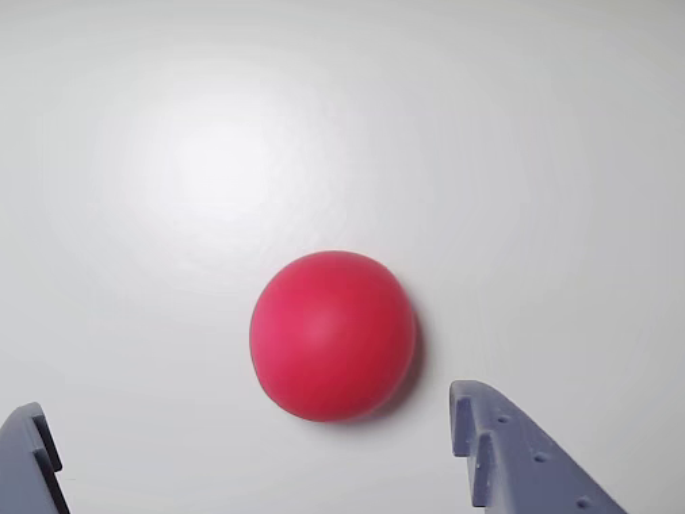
Does the ball lie beyond 10 cm of the camera? Return a boolean. It may not be in the frame, in which case answer NOT_FOUND.
true
What's the distance from my viewpoint to point (201, 507)?
29.1 cm
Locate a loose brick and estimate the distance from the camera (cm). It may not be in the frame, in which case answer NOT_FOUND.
NOT_FOUND
What is the direct line distance between point (183, 27) and point (215, 336)?
13.8 cm
